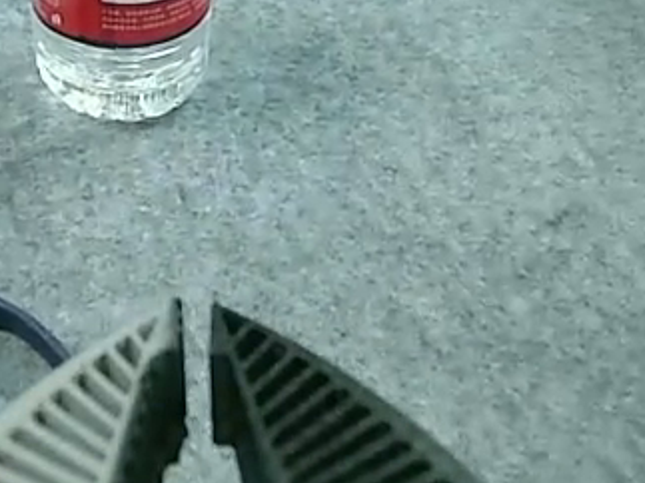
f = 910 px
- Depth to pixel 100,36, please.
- 21 cm
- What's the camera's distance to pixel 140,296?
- 21 cm
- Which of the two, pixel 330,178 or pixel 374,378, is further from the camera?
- Pixel 330,178
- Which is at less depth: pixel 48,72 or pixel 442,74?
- Pixel 48,72
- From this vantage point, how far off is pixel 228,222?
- 22 cm
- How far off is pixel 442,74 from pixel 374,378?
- 11 cm
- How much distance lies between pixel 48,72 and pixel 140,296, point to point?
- 7 cm
